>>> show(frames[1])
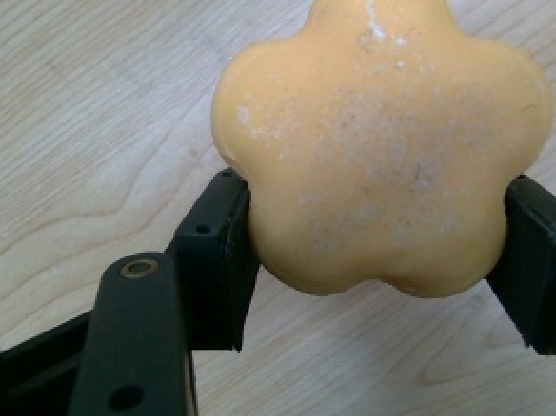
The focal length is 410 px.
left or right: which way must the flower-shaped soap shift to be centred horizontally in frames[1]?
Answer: Left.
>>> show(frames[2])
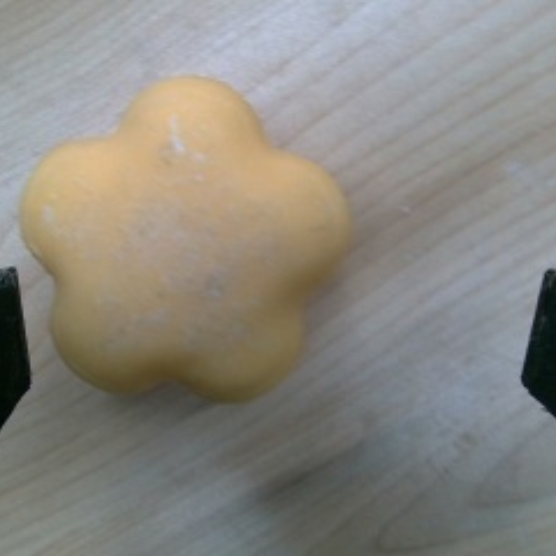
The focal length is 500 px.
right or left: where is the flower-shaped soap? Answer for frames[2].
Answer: Left.
